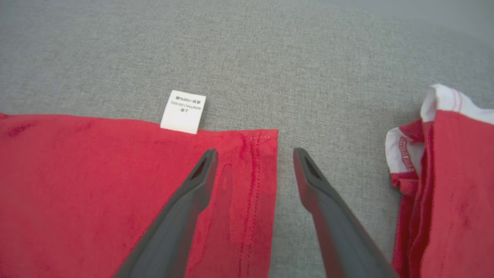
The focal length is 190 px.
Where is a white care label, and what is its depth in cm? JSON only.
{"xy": [183, 112], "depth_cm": 14.2}
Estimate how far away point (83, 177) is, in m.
0.13
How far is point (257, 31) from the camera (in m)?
0.18
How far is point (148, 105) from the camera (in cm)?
14.7
